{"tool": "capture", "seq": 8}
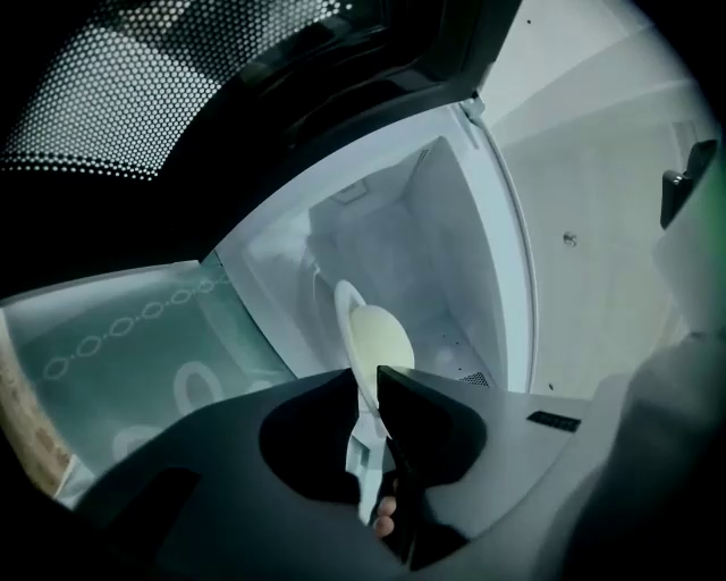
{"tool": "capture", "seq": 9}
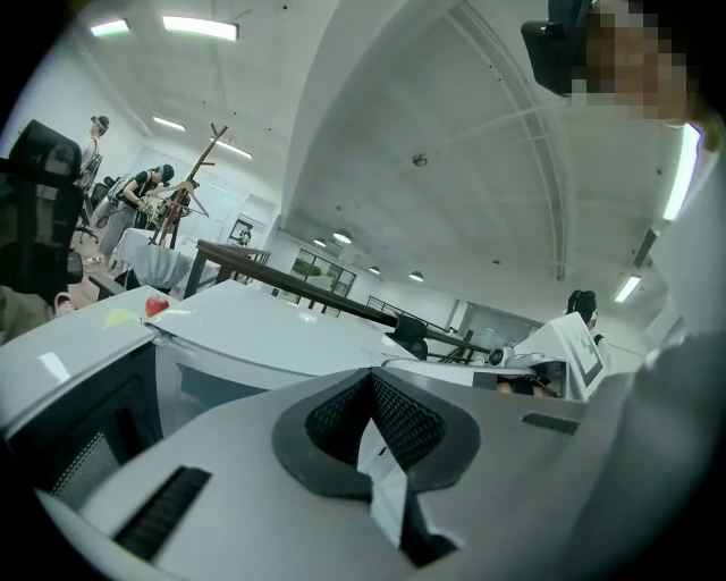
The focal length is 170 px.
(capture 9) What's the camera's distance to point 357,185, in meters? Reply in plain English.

Roughly 2.304 meters from the viewpoint.

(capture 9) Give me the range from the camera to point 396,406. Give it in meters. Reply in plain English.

Somewhere near 0.078 meters.

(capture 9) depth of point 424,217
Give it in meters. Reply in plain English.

2.501 meters.

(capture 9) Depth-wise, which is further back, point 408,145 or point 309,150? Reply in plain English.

Point 408,145 is further away.

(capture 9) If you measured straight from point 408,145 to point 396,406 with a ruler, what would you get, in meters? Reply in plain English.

Estimated: 2.173 meters.

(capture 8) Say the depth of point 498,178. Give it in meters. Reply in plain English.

I'd estimate 0.081 meters.

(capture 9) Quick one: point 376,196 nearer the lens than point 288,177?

nope

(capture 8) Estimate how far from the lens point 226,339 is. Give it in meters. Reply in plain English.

About 0.123 meters from the camera.

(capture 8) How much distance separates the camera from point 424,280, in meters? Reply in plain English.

The camera is 0.360 meters from point 424,280.

